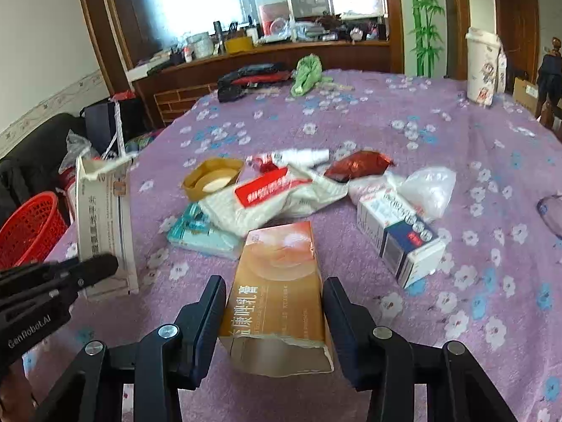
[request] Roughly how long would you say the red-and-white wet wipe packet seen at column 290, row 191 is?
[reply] 11.3 centimetres.
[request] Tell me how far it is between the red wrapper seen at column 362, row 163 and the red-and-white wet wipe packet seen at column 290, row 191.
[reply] 9.7 centimetres.
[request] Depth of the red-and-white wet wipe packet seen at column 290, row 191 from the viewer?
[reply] 21.2 centimetres.
